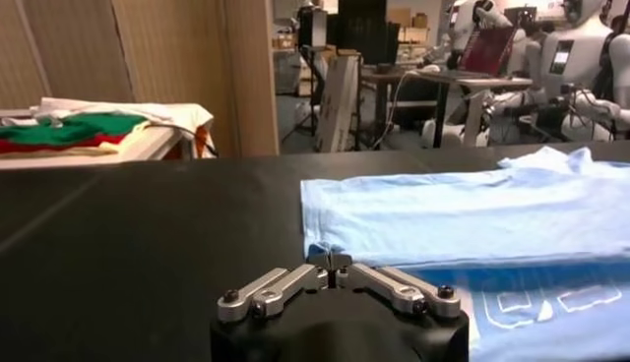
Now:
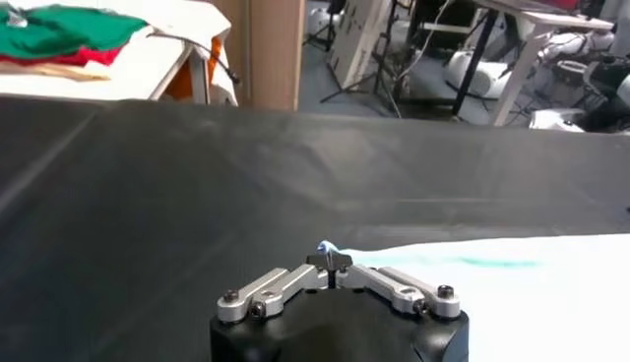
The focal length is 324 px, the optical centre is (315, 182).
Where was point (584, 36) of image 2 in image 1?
[522, 93]
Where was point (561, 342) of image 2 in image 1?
[390, 246]
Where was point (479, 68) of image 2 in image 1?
[446, 130]
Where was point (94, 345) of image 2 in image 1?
[97, 267]
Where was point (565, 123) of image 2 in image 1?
hidden
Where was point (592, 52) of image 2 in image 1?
[532, 105]
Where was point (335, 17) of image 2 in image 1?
[316, 107]
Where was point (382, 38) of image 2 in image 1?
[354, 117]
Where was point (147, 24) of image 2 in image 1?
[146, 119]
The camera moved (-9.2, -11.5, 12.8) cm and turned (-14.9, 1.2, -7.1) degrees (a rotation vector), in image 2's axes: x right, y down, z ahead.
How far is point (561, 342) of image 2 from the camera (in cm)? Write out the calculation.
In image 1: (390, 246)
Lens distortion: small
Without the rotation = (390, 246) rotated by (14.9, -1.2, 7.1) degrees = (378, 169)
Parallax in x = 378 - 561 = -183 px
Pixels from centre = 378 - 315 = 63 px
Depth = (focal length × move right - pixels from centre × move ahead) / parallax = (324 × (-9.2) - 63 × 12.8) / (-183) = (-2980.8 - 806.4) / (-183) = -3787.2 / (-183) = 20.7 cm
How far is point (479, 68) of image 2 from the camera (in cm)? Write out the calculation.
In image 1: (446, 130)
Lens distortion: small
Without the rotation = (446, 130) rotated by (14.9, -1.2, 7.1) degrees = (459, 57)
Parallax in x = 459 - 479 = -20 px
Pixels from centre = 459 - 315 = 144 px
Depth = (focal length × move right - pixels from centre × move ahead) / parallax = (324 × (-9.2) - 144 × 12.8) / (-20) = (-2980.8 - 1843.2) / (-20) = -4824 / (-20) = 241.2 cm
